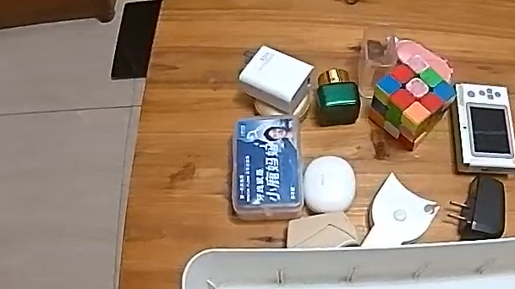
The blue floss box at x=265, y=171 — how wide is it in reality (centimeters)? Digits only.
5.8

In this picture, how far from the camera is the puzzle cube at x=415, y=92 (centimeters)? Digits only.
44.5

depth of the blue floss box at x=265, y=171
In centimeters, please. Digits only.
43.3

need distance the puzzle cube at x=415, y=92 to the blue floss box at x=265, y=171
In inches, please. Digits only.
5.8

